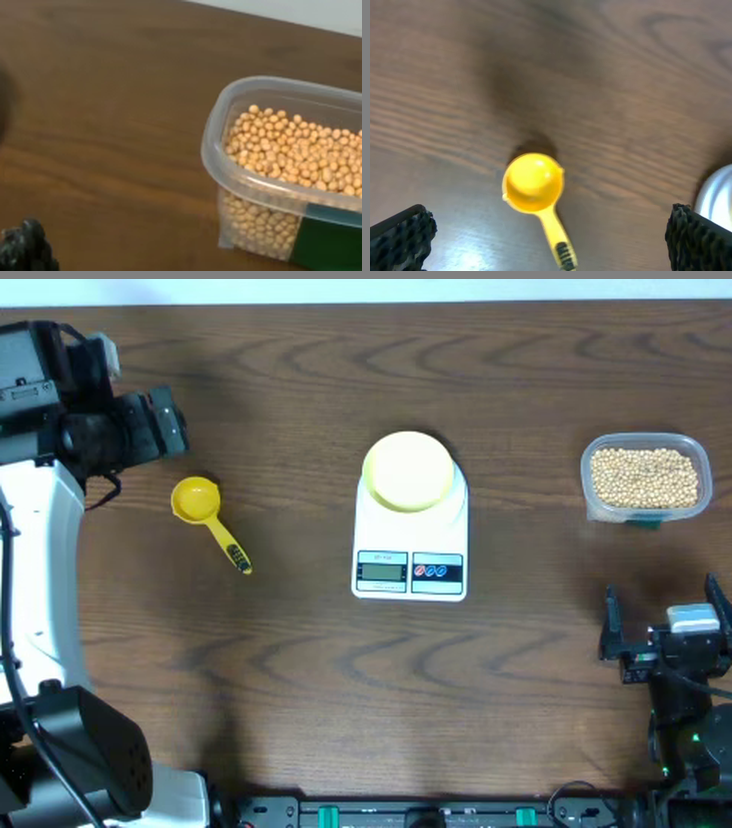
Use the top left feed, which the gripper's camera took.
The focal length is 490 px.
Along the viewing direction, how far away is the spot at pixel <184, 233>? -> Roughly 31.6 cm.
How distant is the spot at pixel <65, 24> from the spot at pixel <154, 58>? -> Estimated: 10.9 cm.
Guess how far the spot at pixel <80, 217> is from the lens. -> Somewhere near 32.5 cm.
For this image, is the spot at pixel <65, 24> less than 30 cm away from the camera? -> No.
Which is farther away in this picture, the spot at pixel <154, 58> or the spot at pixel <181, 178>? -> The spot at pixel <154, 58> is deeper.
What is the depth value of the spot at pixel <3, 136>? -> Somewhere near 38.5 cm.
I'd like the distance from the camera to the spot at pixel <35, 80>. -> It's 44.8 cm away.
